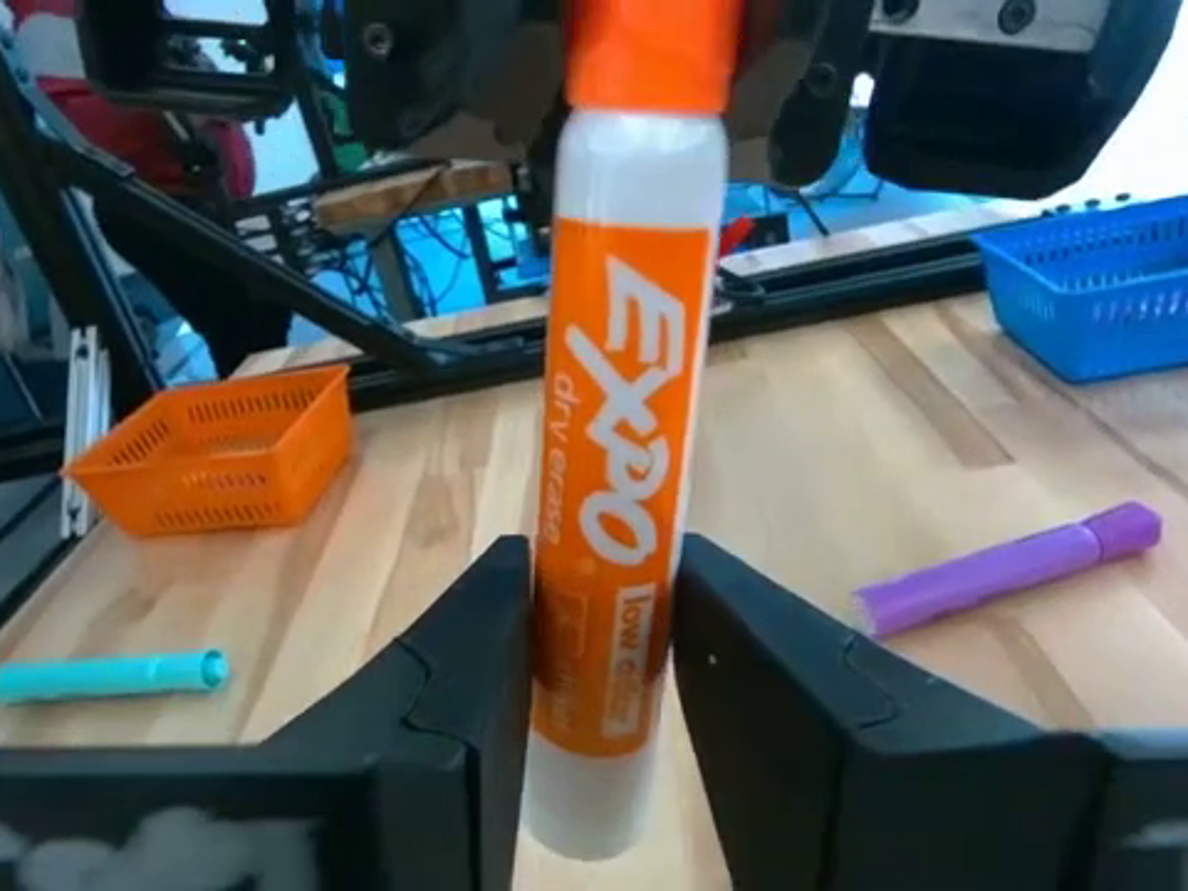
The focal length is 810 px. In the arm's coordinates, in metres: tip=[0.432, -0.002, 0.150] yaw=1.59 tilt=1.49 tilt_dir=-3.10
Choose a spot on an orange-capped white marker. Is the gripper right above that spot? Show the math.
Orange-capped white marker: at (644, 144)
Spot straight below the gripper: below the picture
Offset right in the picture ≈ 0.014 m
Offset up in the picture ≈ -0.012 m (as if seen from straight overhead; perspective puts the point's pixel above the landing spot)
Picture right, in the arm's axes = (cos(yaw), sin(yaw)) = (cos(1.59), sin(1.59)) = (-0.019, 1.000)
Picture up, in the arm's axes = (-sin(yaw), cos(yaw)) = (-1.000, -0.019)
Move = offset right × picture right + offset up × picture up = 0.014 × (-0.019, 1.000) + (-0.012) × (-1.000, -0.019) = (0.012, 0.014) m
New position = tip + move = (0.432, -0.002) + (0.012, 0.014) = (0.444, 0.012) m
Distance to move = √(0.012² + 0.014²) = 0.018 m
Lined up (within 0.02 m)? 0.018 < 0.02, so yes
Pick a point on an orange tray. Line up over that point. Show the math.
Orange tray: at (226, 456)
Spot straight below the gripper: below the picture
Offset right in the picture ≈ -0.217 m
Offset up in the picture ≈ 0.317 m
Picture right, in the arm's axes = (cos(yaw), sin(yaw)) = (cos(1.59), sin(1.59)) = (-0.019, 1.000)
Picture up, in the arm's axes = (-sin(yaw), cos(yaw)) = (-1.000, -0.019)
Move = offset right × picture right + offset up × picture up = -0.217 × (-0.019, 1.000) + 0.317 × (-1.000, -0.019) = (-0.313, -0.223) m
New position = tip + move = (0.432, -0.002) + (-0.313, -0.223) = (0.119, -0.225) m
Distance to move = √((-0.313)² + (-0.223)²) = 0.384 m
Lined up to begin with (within 0.02 m)? 0.384 ≥ 0.02, so no
